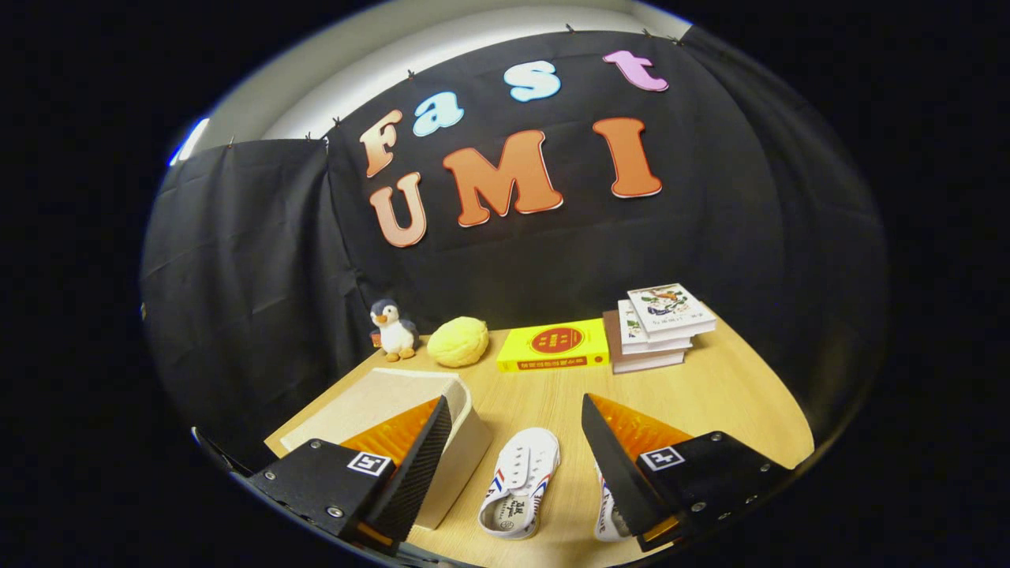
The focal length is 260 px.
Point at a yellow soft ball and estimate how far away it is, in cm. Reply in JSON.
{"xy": [458, 341], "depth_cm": 62.2}
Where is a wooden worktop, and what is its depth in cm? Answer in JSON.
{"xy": [710, 386], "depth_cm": 33.6}
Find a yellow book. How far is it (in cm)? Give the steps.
Location: (555, 345)
Edges: (498, 352), (606, 340)
Size in pixels = sqrt((606 - 498)^2 + (352 - 340)^2) = 109 px
Actual size ≈ 25.6 cm
Depth = focal length * actual size / size in pixels = 260 * 25.6 / 109 = 61.1 cm
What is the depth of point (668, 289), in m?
0.618
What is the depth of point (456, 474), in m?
0.252
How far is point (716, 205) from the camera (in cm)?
58.1
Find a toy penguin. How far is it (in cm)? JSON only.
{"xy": [393, 330], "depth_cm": 74.7}
